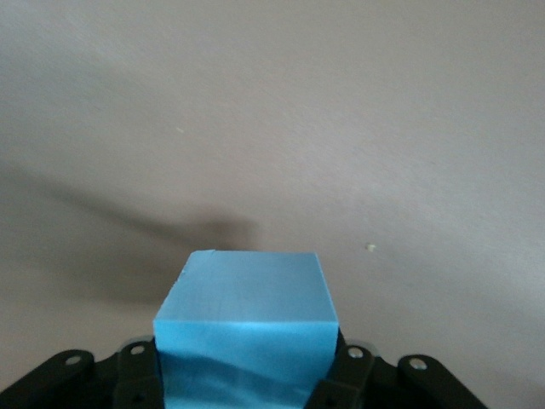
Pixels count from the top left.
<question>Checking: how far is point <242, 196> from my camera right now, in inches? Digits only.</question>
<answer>8.0</answer>
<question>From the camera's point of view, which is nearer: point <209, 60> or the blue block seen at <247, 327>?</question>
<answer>blue block seen at <247, 327></answer>
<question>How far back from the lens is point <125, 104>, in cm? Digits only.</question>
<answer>18.1</answer>
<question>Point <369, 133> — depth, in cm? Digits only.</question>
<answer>21.1</answer>
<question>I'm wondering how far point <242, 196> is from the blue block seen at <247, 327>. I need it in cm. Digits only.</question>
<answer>10.9</answer>
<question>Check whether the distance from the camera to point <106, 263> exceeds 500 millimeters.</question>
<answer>no</answer>
